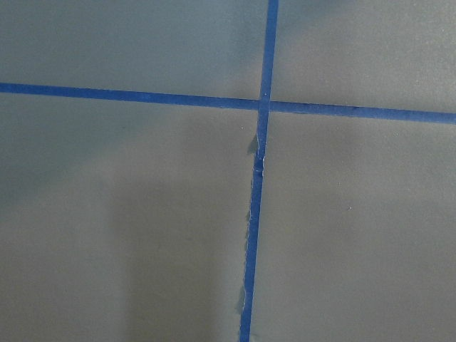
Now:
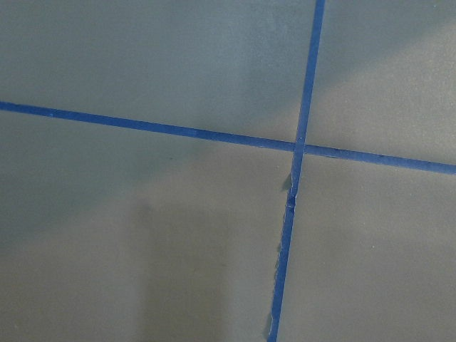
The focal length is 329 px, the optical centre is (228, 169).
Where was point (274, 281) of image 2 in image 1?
[245, 252]
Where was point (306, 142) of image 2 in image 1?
[271, 99]
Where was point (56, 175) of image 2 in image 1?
[1, 155]
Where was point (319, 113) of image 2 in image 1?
[284, 65]
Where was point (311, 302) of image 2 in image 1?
[286, 272]
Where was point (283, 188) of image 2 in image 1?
[250, 151]
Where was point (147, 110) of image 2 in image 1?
[93, 76]
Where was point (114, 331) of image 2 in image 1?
[79, 317]
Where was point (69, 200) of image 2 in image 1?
[18, 181]
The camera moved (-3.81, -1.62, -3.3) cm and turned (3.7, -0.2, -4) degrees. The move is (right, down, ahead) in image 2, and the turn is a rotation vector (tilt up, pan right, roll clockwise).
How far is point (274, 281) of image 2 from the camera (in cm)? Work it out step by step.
In image 1: (245, 252)
Lens distortion: small
Without the rotation = (245, 252) rotated by (-3.7, 0.2, 4) degrees = (240, 276)
Shift in x = 240 - 274 = -34 px
Pixels from centre = 240 - 228 = 12 px
Depth = (focal length · move right - pixels from centre · move ahead) / shift = (329 · (-3.81) - 12 · (-3.3)) / (-34) = (-1253.49 - (-39.6)) / (-34) = -1213.89 / (-34) = 35.7 cm
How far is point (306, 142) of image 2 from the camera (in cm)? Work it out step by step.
In image 1: (271, 99)
Lens distortion: small
Without the rotation = (271, 99) rotated by (-3.7, 0.2, 4) degrees = (276, 124)
Shift in x = 276 - 306 = -30 px
Pixels from centre = 276 - 228 = 48 px
Depth = (focal length · move right - pixels from centre · move ahead) / shift = (329 · (-3.81) - 48 · (-3.3)) / (-30) = (-1253.49 - (-158.4)) / (-30) = -1095.09 / (-30) = 36.5 cm
